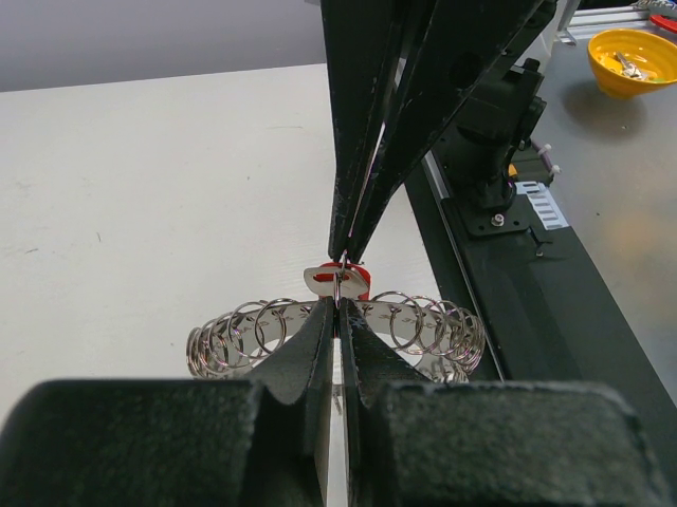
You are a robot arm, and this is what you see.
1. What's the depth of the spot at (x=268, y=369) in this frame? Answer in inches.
3.3 inches
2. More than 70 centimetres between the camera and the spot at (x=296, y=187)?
no
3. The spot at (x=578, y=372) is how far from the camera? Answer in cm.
36.4 centimetres
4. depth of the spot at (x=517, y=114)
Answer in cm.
36.9 centimetres
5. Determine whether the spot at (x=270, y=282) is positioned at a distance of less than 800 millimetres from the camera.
yes
